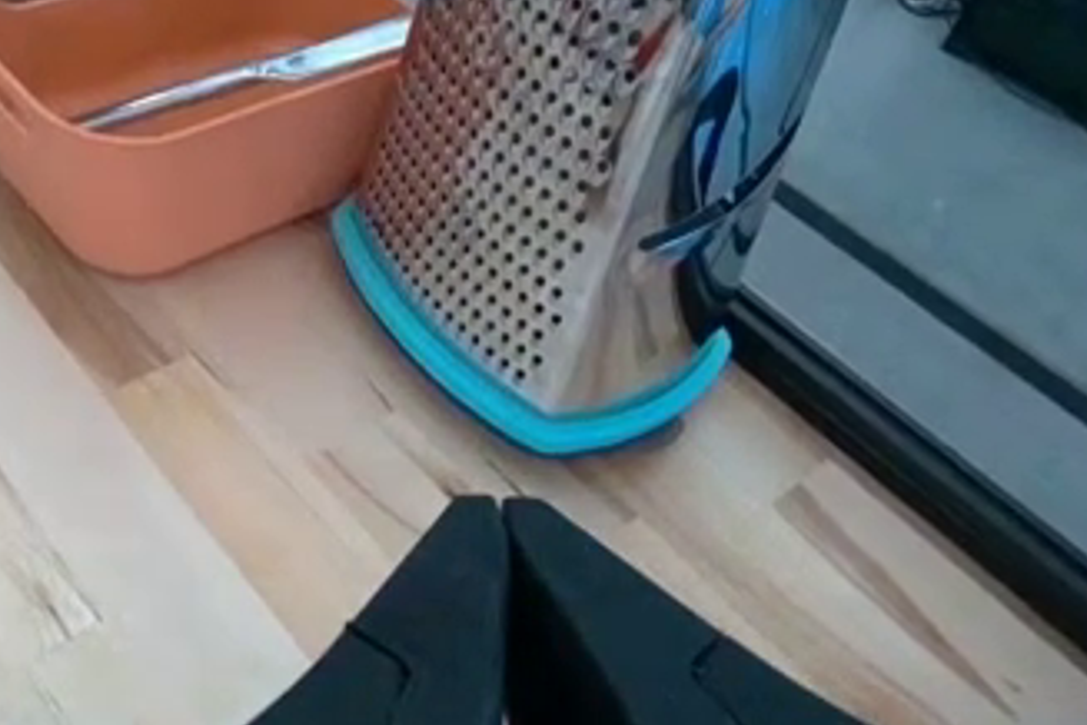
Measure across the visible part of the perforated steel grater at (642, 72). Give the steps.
Real size ≈ 12.6 cm
Edges: (423, 1), (796, 123)
Size in the image = sqrt((796 - 423)^2 + (123 - 1)^2) = 392 px
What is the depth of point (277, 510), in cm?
36.9
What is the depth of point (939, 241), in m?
2.081
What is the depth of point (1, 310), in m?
0.408
